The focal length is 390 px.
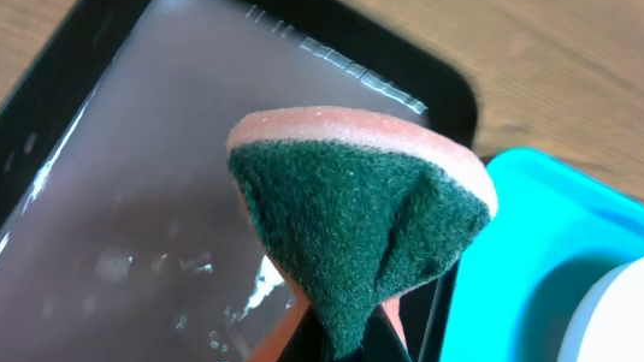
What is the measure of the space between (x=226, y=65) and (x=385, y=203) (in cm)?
16.8

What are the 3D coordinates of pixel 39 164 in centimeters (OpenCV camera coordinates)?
(-12.1, -0.7, 17.3)

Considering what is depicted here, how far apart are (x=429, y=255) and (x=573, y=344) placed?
222mm

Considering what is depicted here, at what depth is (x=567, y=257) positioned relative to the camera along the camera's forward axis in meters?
0.260

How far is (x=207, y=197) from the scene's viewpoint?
0.639ft

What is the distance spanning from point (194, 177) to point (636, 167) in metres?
0.343

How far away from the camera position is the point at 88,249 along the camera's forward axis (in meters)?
0.175

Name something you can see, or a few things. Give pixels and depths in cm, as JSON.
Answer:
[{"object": "sponge", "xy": [360, 223], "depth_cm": 7.1}]

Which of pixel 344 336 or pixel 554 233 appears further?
pixel 554 233

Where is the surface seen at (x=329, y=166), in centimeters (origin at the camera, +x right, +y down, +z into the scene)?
(0.1, -0.2, 6.6)

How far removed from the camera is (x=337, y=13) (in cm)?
20.2

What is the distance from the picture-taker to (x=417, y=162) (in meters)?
0.067

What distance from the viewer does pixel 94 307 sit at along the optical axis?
172 mm

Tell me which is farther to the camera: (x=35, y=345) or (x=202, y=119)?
(x=202, y=119)

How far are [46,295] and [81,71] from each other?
0.320ft

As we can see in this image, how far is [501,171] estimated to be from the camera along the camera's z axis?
254 mm

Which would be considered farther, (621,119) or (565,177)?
(621,119)

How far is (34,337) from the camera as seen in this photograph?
163 mm
